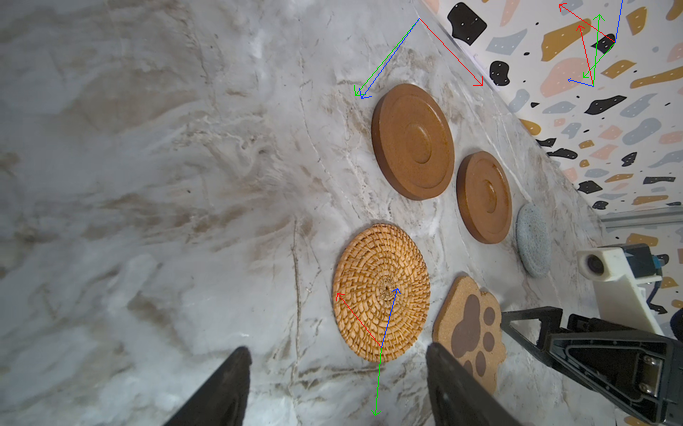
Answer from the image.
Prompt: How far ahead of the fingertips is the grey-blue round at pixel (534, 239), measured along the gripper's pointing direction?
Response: 24.8 centimetres in the pointing direction.

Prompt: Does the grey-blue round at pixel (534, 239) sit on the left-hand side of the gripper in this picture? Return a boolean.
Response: false

